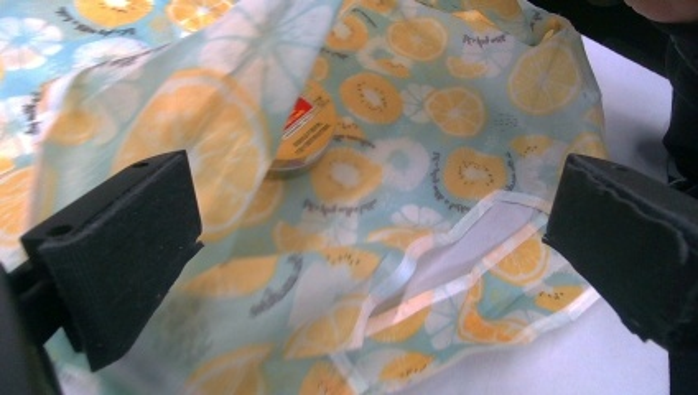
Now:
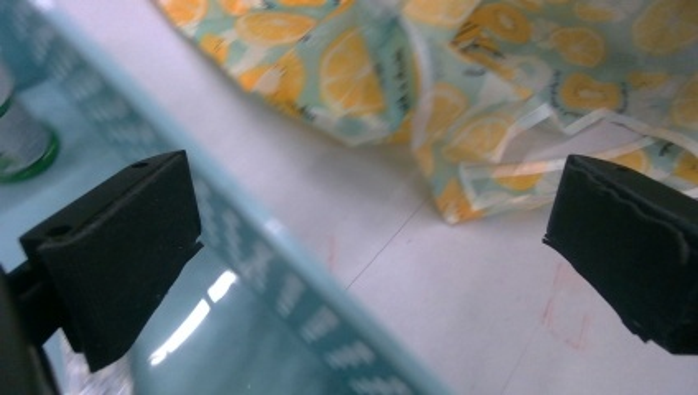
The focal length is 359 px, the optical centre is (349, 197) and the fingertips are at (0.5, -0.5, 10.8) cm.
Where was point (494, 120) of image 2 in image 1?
[339, 305]
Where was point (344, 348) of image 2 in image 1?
out of view
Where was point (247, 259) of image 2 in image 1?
out of view
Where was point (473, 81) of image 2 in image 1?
[283, 303]
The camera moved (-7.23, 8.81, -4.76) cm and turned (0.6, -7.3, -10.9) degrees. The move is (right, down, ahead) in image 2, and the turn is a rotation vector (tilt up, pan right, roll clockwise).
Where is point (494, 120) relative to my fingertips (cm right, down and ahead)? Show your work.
Match in image 1: (339, 305)
Lens distortion: small
Corrected for the turn = (339, 305) rotated by (-0.6, 7.3, 10.9) degrees = (364, 310)
Disparity in y = 310 - 120 = 190 px
Pixels from centre = 310 - 197 = 113 px
Depth = (focal length * move down - pixels from centre * move ahead) / disparity = (359 * 8.81 - 113 * (-4.76)) / 190 = (3162.79 - (-537.88)) / 190 = 3700.67 / 190 = 19.5 cm
Right of the camera = (x - centre x) * depth / focal length = (494 - 349) * 19.5 / 359 = 7.9 cm
Down from the camera = (y - centre y) * depth / focal length = (120 - 197) * 19.5 / 359 = -4.2 cm
Offset = (right, down, depth) - fingertips = (7.9, -4.2, 19.5) - (0.5, -0.5, 10.8) = (7.4, -3.7, 8.7) cm
Between the fingers? no
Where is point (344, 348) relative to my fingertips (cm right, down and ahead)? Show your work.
Match in image 1: out of view, so can't triangulate
Estimated depth ≈ 12.3 cm
Right of the camera = (x - centre x) * depth / focal length = (344 - 349) * 12.3 / 359 = -0.2 cm
Down from the camera = (y - centre y) * depth / focal length = (348 - 197) * 12.3 / 359 = 5.2 cm
Offset = (right, down, depth) - fingertips = (-0.2, 5.2, 12.3) - (0.5, -0.5, 10.8) = (-0.7, 5.7, 1.5) cm
Between the fingers? no
